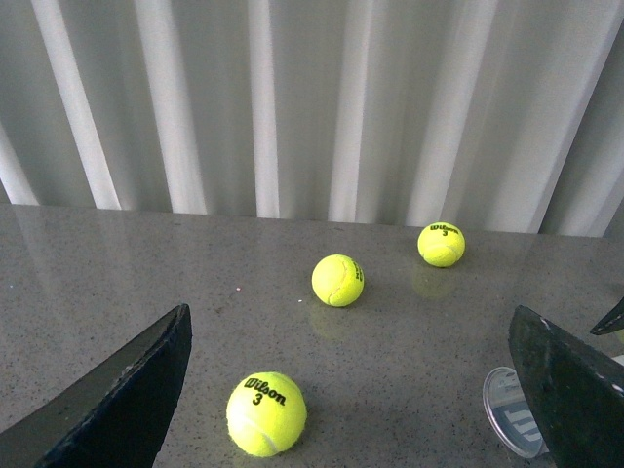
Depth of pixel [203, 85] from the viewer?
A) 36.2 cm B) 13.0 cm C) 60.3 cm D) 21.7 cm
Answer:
C
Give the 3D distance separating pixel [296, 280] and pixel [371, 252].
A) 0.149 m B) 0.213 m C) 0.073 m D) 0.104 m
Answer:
A
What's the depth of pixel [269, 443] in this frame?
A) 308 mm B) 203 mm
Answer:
A
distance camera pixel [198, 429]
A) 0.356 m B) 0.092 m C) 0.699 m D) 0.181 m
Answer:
A
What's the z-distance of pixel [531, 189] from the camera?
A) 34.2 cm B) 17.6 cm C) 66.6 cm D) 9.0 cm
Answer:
C
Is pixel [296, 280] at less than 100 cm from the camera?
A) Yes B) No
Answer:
A
